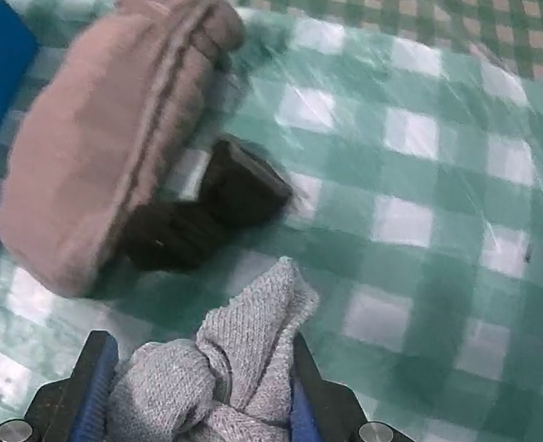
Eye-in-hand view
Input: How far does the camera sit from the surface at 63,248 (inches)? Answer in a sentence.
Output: I'd estimate 9.8 inches.
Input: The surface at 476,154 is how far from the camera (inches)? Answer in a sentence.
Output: It's 10.7 inches away.
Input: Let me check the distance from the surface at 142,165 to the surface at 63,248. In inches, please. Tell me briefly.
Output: approx 2.6 inches
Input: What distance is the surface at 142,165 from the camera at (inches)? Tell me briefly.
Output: Roughly 10.1 inches from the viewpoint.
